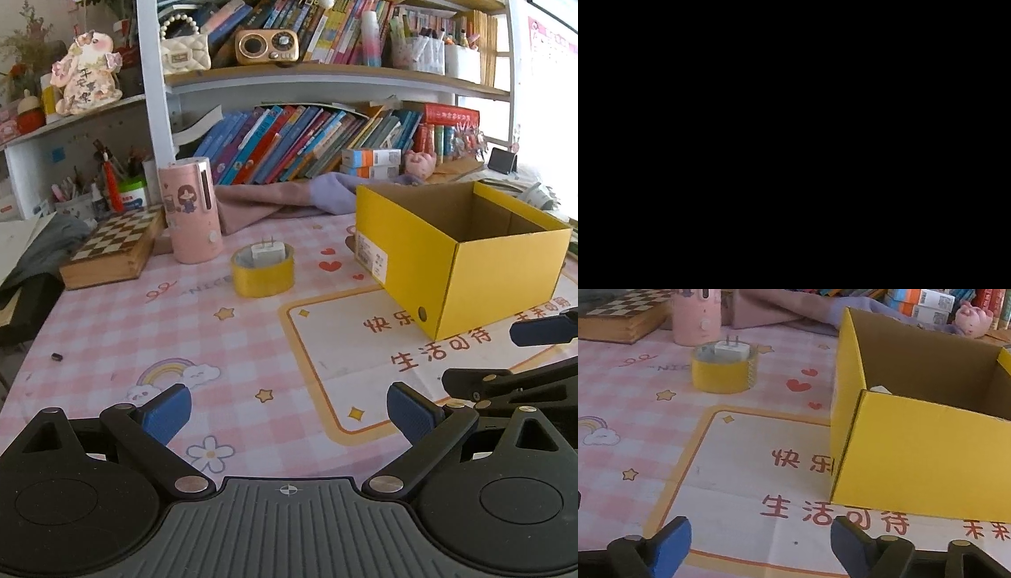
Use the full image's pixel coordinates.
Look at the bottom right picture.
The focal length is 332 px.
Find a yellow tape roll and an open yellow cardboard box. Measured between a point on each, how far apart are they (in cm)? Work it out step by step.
Yellow tape roll: at (723, 375), depth ≈ 40.6 cm
Open yellow cardboard box: at (943, 468), depth ≈ 24.0 cm
Offset across the image ≈ 22.2 cm
Depth offset = 40.6 − 24.0 = 16.6 cm
Total distance = √(offset across the image² + depth offset²) = √(22.2² + 16.6²) = 27.7 cm
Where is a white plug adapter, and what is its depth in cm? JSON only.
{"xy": [731, 351], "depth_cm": 41.2}
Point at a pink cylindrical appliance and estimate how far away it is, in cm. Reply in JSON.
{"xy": [696, 298], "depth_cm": 48.0}
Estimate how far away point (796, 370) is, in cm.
48.5
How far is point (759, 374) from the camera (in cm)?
46.9
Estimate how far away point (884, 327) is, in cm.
37.7
